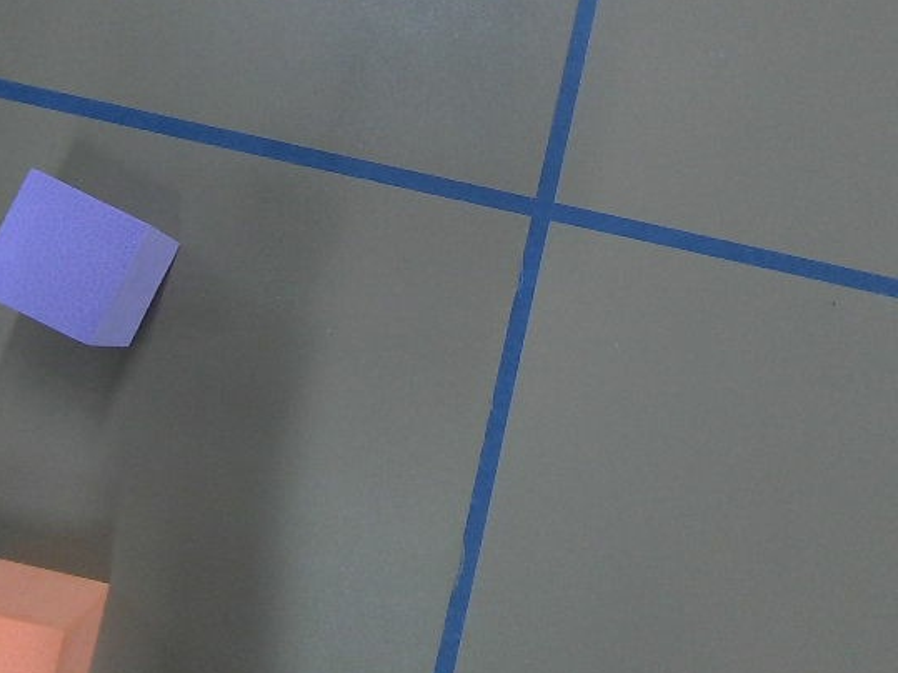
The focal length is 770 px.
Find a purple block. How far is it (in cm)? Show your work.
Location: (72, 260)
Edge pixels: (0, 227), (150, 302)
Apparent size = √((150 − 0)² + (302 − 227)²) = 168 px
True size ≈ 7.8 cm
Depth = focal length × true size / apparent size = 770 × 7.8 / 168 = 35.8 cm
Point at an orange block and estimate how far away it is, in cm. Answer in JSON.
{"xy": [7, 632], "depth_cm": 33.4}
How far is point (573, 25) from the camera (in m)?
0.422
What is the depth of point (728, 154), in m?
0.420
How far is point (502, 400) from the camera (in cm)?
40.9
